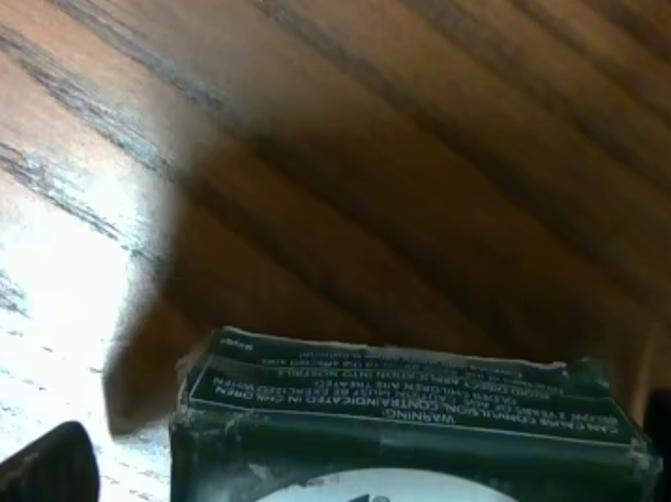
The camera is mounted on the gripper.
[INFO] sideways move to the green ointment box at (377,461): right by 4 mm
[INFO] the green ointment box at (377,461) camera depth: 71 mm
